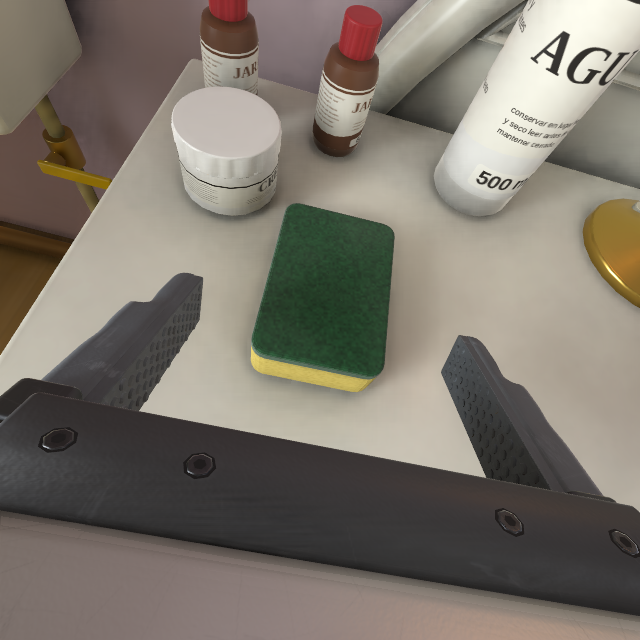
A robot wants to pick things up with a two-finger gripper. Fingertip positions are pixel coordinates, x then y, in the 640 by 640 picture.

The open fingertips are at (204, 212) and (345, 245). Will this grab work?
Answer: No

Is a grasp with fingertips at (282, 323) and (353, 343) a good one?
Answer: No

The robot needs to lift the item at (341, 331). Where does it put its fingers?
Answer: [[247, 286], [395, 318]]

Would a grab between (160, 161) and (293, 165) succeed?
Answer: Yes

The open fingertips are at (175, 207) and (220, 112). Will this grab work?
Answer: Yes

